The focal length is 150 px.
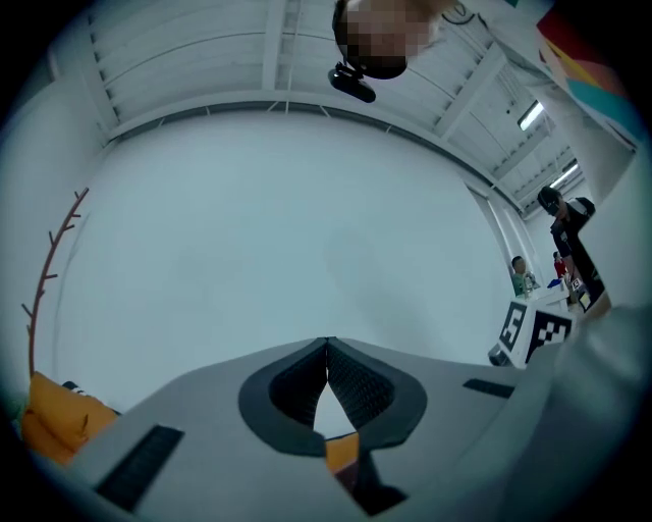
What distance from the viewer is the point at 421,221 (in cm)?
79.8

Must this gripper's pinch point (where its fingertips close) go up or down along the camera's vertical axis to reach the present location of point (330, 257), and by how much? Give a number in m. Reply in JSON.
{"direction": "up", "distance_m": 0.072}

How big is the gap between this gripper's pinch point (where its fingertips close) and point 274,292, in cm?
42.7

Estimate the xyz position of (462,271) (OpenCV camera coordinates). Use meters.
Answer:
(0.811, 0.056, 0.743)

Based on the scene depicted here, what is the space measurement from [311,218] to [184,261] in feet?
1.723

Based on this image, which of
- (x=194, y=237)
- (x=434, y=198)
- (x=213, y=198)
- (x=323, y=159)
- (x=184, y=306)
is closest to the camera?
(x=184, y=306)

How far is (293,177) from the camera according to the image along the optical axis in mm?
706

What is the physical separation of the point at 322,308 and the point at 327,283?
8.9cm

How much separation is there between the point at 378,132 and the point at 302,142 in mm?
911

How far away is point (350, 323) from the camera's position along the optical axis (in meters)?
0.511

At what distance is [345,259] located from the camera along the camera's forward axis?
1.965 ft

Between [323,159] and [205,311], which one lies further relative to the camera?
[323,159]

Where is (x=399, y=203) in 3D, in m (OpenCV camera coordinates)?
(0.428, -0.343, 0.811)

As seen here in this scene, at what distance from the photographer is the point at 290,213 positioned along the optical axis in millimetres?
621

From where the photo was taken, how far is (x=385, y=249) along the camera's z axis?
2.173 ft

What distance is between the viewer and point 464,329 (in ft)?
1.990

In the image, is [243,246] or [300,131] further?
[300,131]

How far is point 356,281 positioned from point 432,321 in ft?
1.345

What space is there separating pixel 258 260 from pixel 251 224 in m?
0.158

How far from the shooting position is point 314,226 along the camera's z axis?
622mm

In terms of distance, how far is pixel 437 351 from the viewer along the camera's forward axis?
53.7 cm

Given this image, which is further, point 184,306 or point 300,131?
point 300,131

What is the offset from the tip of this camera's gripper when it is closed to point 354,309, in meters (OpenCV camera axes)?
(0.092, 0.115, 0.422)

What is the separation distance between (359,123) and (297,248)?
1505 mm

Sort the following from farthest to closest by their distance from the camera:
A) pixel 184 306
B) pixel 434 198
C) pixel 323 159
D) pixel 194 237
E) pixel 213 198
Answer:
pixel 434 198, pixel 323 159, pixel 213 198, pixel 194 237, pixel 184 306

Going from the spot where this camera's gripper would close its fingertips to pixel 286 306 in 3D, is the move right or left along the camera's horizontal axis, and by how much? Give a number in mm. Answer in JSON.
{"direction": "left", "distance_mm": 138}

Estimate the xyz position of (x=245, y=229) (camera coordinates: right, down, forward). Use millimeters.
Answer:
(-315, -126, 550)
